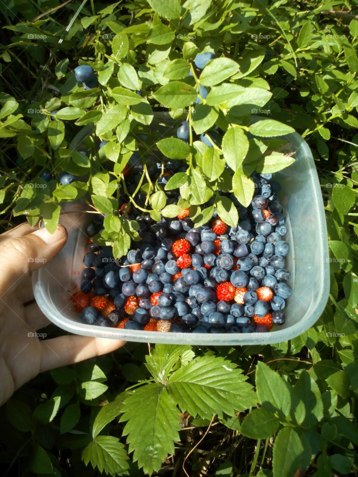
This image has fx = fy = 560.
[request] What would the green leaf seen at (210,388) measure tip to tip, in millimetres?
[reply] Approximately 48 millimetres.
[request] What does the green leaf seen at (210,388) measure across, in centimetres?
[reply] Approximately 3.3 centimetres.
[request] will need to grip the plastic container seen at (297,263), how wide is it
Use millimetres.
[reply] Approximately 166 millimetres.
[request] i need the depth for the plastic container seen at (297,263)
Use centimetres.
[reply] Approximately 33.1 centimetres.
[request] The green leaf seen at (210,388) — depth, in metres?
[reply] Approximately 0.309 metres.
